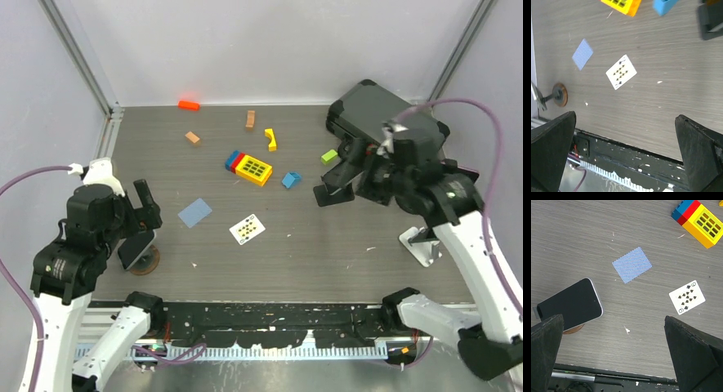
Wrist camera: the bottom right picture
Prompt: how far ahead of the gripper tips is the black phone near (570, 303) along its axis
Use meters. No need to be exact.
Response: Close to 0.11 m.

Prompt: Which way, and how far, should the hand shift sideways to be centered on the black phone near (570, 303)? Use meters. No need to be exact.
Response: 0.08 m to the left or so.

